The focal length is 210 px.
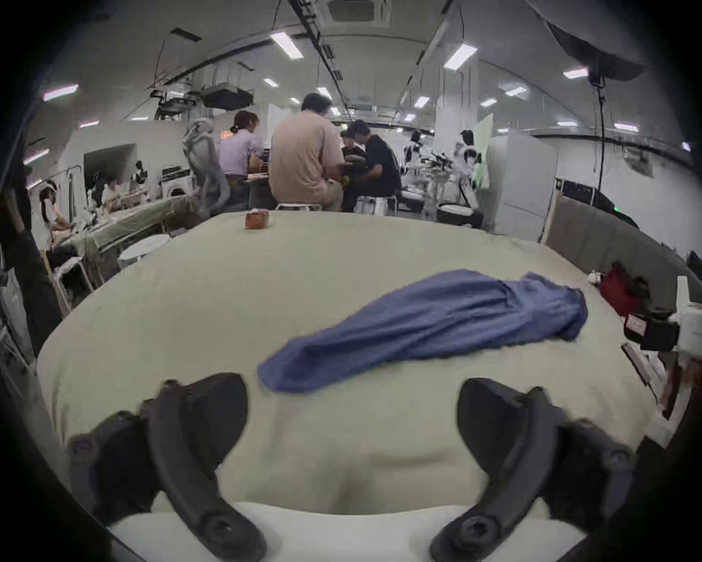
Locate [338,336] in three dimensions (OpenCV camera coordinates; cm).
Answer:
(-1.4, 6.2, 23.0)

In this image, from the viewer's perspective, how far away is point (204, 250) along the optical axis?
21.51 inches

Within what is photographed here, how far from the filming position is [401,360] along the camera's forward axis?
9.40 inches

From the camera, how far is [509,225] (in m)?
2.582

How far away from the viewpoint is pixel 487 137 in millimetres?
2379

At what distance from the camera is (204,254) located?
0.518 m

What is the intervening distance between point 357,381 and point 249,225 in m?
0.704

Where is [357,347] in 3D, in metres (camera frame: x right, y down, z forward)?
(0.007, 0.076, 0.231)

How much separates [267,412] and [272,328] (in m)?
0.137

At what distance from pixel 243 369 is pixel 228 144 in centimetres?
176.5

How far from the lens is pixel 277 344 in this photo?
10.50 inches

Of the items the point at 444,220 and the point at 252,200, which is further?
the point at 444,220

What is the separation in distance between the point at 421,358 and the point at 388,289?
0.191 meters

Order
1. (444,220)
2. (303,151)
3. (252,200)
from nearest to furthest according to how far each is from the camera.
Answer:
(303,151), (252,200), (444,220)

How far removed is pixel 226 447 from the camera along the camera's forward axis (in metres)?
0.061

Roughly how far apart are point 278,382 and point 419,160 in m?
3.843

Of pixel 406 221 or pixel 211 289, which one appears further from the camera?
pixel 406 221

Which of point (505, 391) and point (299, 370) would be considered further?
point (299, 370)

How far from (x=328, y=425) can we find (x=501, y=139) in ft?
12.710

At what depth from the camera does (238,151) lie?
48.84 inches

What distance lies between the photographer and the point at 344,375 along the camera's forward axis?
0.210 metres

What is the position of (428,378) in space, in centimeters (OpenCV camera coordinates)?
(9.1, 11.3, 21.8)

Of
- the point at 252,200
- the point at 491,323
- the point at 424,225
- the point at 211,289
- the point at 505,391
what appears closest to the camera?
the point at 505,391
